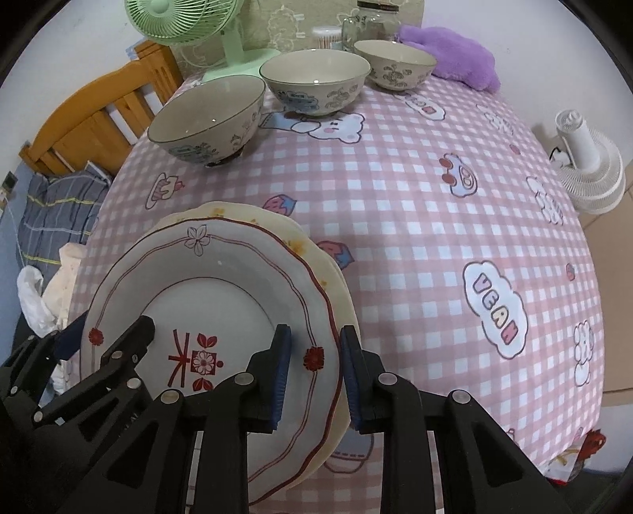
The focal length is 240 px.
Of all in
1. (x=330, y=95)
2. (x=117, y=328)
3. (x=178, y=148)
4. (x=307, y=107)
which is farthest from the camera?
(x=307, y=107)

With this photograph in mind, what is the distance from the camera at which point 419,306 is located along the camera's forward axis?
0.172m

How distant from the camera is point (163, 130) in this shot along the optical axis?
185 mm

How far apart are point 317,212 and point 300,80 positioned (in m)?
0.196

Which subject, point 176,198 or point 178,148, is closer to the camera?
point 178,148

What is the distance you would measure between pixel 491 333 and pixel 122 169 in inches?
19.26

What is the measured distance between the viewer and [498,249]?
0.185 m

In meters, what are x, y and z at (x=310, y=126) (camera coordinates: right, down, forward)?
(-0.005, -0.171, 0.252)

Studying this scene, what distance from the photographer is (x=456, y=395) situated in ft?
0.217

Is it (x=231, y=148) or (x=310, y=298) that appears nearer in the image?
(x=310, y=298)

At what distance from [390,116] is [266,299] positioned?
0.274 m

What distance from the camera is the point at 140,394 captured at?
7.2 centimetres

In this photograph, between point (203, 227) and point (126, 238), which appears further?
point (126, 238)

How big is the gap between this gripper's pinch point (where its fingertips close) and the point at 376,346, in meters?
0.058

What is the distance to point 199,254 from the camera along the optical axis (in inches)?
5.86

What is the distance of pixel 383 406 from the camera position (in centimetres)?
6.9

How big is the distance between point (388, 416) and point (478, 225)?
0.684 ft

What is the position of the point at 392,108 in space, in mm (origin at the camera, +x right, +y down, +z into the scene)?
(105, -219, 262)

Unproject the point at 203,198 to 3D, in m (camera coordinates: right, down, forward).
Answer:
(-0.112, -0.073, 0.219)

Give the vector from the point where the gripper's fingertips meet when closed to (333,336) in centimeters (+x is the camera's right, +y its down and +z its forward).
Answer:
(0.8, -0.5, -1.5)

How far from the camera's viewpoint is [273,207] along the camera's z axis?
0.686 ft

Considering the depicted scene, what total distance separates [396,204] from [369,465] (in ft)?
0.710

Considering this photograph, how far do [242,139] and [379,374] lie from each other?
0.218m

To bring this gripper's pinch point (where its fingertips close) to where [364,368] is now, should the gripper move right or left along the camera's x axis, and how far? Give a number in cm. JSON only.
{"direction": "right", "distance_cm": 1.8}

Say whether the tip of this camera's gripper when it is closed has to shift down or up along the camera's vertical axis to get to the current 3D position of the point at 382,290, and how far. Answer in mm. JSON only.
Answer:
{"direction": "up", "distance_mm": 22}

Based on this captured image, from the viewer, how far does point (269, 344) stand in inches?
5.33

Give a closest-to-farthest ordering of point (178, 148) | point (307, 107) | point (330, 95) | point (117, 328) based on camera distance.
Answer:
point (117, 328)
point (178, 148)
point (330, 95)
point (307, 107)
